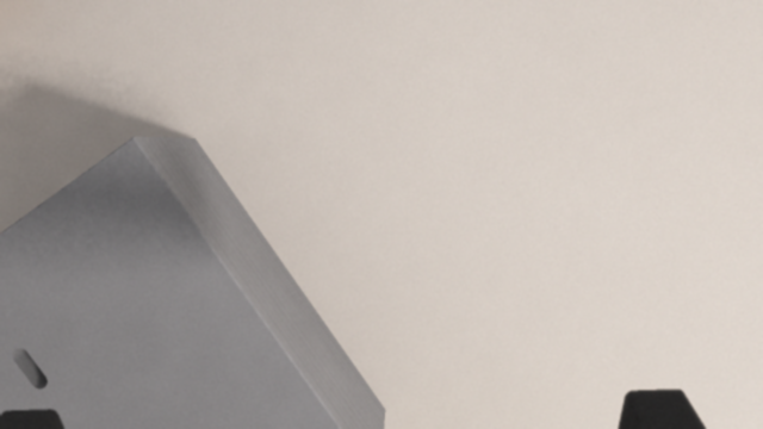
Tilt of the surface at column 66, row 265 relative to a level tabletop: 0°
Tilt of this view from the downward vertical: 7°
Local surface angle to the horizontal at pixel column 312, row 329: 90°
